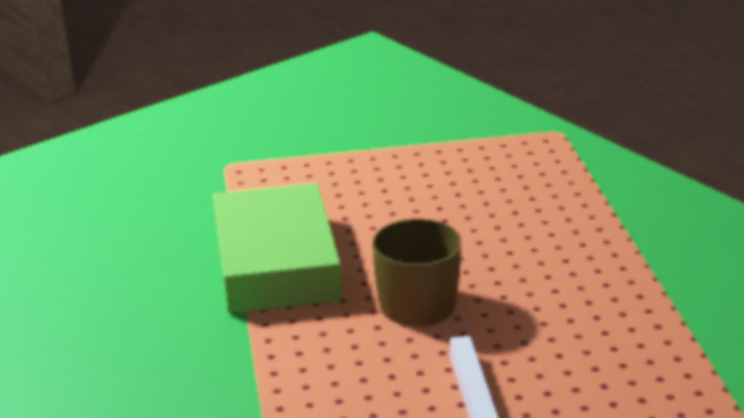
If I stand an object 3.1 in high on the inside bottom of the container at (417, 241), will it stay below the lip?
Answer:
No
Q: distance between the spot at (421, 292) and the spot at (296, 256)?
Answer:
3.6 in
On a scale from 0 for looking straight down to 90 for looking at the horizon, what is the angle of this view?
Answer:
60 degrees
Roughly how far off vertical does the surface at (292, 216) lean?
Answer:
90 degrees
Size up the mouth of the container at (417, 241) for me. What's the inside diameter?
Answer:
2.2 in
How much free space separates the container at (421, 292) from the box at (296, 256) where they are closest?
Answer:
0.9 in
